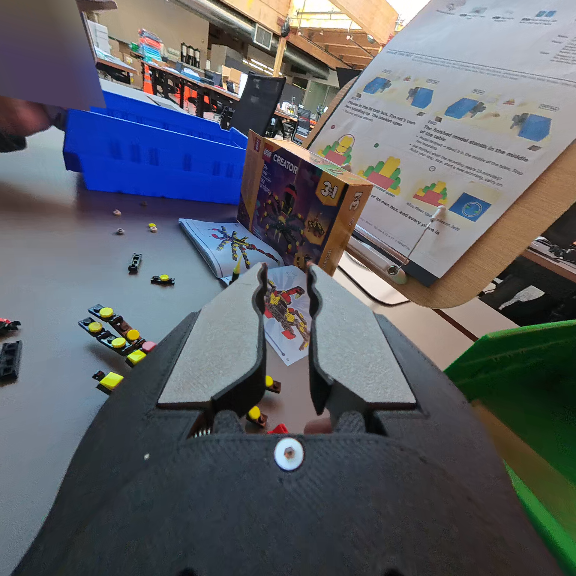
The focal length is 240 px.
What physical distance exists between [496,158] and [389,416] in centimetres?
33.6

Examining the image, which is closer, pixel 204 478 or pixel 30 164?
pixel 204 478

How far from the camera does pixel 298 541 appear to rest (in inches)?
1.54

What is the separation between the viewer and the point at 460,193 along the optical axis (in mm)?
275

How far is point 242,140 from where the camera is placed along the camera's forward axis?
0.52 m

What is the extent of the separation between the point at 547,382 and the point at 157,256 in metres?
0.52

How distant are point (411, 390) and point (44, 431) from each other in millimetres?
191

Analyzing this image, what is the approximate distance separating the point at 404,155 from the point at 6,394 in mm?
432

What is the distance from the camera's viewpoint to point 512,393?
0.28 meters

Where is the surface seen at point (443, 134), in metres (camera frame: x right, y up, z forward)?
(0.191, 0.188, 0.297)

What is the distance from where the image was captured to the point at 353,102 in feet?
1.21

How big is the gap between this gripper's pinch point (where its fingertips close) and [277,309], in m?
0.12

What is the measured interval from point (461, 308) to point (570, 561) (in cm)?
36.0

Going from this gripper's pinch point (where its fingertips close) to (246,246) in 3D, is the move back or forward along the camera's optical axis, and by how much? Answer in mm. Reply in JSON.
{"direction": "forward", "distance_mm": 188}

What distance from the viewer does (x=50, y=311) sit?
0.19 meters

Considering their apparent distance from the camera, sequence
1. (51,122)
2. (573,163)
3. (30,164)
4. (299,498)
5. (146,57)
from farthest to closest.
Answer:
(146,57) > (30,164) > (51,122) > (573,163) > (299,498)

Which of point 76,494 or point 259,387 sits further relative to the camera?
point 259,387

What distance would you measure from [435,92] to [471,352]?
13.27 inches

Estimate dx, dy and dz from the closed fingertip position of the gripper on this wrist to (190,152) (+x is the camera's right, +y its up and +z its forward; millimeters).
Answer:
(-150, 194, 219)

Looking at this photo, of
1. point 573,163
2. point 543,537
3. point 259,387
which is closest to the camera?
point 259,387

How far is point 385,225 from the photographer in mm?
312

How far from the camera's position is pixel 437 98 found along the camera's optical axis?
1.016 ft

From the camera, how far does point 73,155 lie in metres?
0.31

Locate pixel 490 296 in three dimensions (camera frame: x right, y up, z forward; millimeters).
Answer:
(1530, -62, 1827)

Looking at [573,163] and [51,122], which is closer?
[573,163]

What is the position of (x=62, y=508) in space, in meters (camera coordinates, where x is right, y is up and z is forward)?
(-0.042, -0.041, 0.045)

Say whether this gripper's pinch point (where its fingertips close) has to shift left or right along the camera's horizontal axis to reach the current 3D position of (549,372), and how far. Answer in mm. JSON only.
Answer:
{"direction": "right", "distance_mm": 341}
